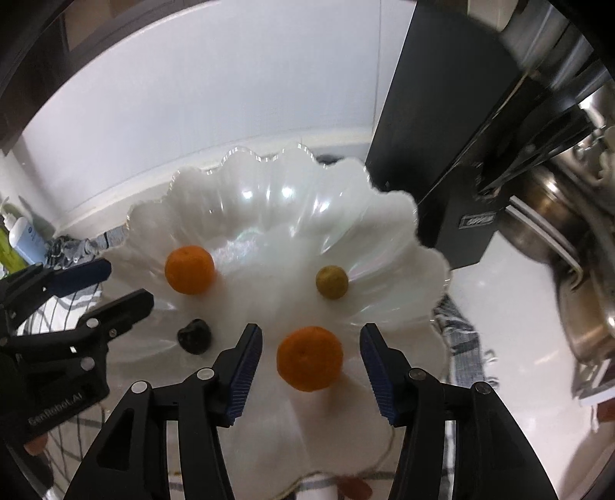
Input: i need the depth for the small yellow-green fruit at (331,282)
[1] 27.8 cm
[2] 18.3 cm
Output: 2
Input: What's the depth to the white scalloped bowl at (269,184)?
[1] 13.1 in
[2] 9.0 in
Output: 2
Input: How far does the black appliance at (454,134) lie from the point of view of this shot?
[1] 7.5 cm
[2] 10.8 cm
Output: 2
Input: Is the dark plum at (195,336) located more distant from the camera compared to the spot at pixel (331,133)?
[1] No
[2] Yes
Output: 1
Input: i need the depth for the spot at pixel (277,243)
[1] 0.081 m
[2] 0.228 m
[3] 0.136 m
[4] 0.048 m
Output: 2
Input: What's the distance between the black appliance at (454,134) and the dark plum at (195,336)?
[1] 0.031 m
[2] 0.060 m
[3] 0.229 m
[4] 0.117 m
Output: 3
